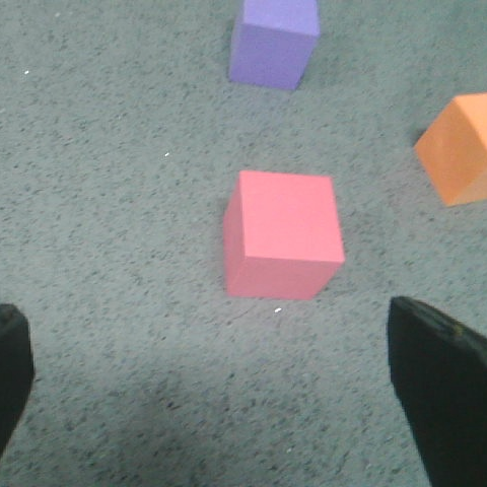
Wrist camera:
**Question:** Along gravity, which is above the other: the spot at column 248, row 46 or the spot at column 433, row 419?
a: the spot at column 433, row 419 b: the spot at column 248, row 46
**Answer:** a

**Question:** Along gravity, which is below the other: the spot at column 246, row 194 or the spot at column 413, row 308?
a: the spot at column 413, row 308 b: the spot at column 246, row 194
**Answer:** b

